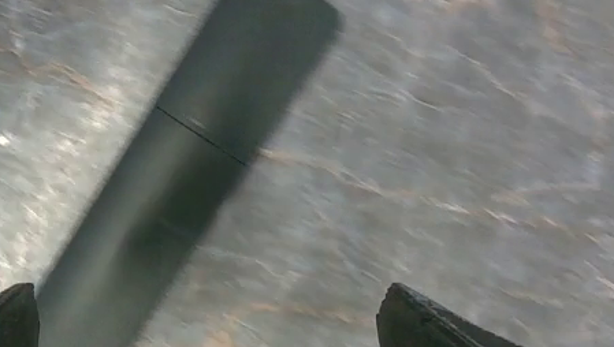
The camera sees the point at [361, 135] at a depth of 8.2 inches.
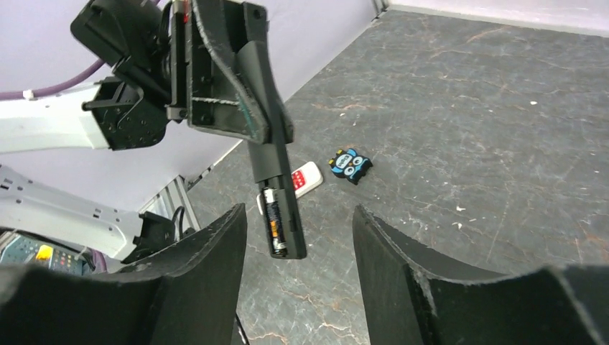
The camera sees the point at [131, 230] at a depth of 18.6 inches.
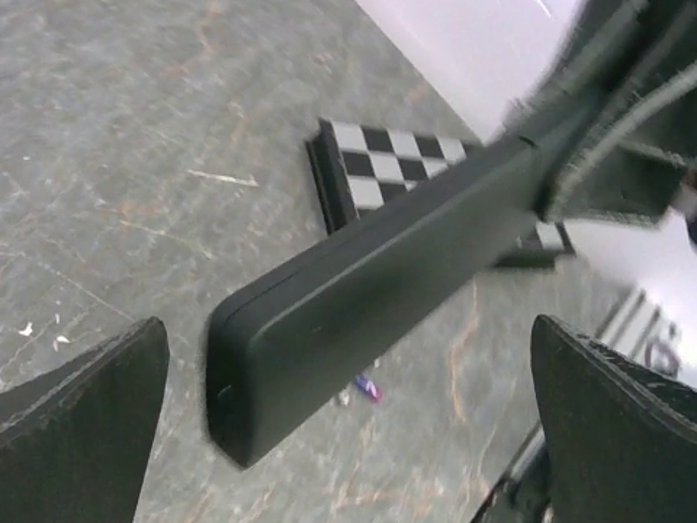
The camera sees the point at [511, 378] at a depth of 26.1 inches.
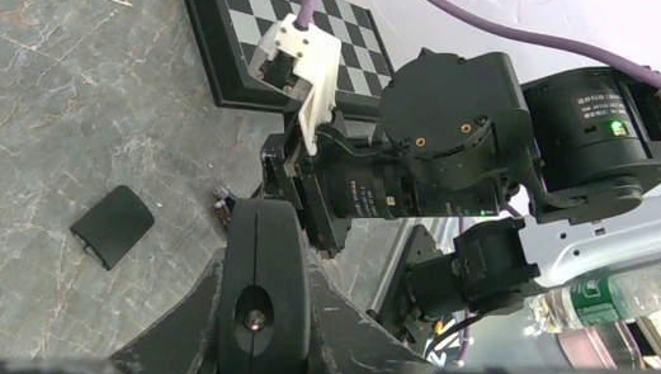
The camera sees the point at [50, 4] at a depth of 15.7 inches.
